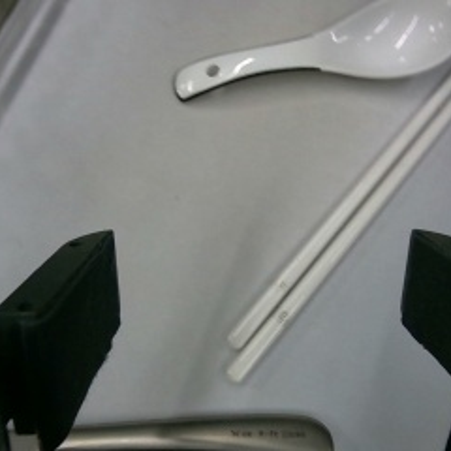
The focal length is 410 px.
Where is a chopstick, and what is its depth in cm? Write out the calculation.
Position in the image: (305, 275)
Edges: (367, 172), (394, 195)
Span in pixels = sqrt((394 - 367)^2 + (195 - 172)^2) = 35 px
Actual span: about 1.6 cm
Depth = focal length * actual span / span in pixels = 410 * 1.6 / 35 = 18.7 cm
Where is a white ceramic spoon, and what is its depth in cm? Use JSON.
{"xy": [403, 34], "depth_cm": 18.5}
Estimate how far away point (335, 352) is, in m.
0.171
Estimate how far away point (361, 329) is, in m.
0.172
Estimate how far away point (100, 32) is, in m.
0.206
